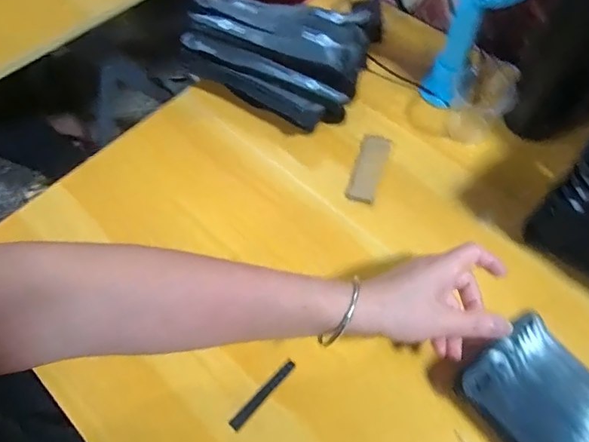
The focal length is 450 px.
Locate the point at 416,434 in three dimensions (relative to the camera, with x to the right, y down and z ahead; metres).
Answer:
(0.099, 0.171, 0.366)

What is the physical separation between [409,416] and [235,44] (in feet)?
1.369

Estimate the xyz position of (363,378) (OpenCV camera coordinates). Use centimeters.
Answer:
(5.9, 13.3, 38.7)

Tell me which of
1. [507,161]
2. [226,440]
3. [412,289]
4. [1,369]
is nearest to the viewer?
[1,369]

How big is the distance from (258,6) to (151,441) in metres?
0.465

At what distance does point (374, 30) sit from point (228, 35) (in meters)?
0.199

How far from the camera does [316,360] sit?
39.8 centimetres

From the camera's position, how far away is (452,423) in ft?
1.211

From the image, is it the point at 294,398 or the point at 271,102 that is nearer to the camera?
the point at 294,398

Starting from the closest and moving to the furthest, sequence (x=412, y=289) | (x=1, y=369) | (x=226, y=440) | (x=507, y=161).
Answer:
(x=1, y=369), (x=412, y=289), (x=226, y=440), (x=507, y=161)

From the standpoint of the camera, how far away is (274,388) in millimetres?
393

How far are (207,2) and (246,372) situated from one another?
0.417m

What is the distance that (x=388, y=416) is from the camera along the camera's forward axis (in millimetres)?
373

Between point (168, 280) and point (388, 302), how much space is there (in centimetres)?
15.7

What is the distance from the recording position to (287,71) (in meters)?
0.491

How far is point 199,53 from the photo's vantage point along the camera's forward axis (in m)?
0.520

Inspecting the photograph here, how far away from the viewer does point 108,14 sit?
593 mm

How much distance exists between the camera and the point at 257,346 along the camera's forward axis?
15.85 inches

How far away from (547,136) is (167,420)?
0.486m

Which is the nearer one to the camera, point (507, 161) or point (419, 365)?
point (419, 365)

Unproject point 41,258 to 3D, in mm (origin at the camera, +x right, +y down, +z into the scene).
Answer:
(-160, 23, 290)

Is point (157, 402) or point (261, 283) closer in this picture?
point (261, 283)

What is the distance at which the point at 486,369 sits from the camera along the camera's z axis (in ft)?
1.147
